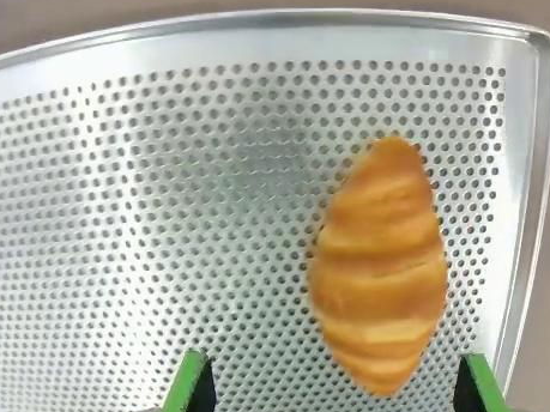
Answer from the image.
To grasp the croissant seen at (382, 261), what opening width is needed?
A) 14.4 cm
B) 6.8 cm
B
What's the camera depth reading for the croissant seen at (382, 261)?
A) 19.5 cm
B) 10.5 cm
A
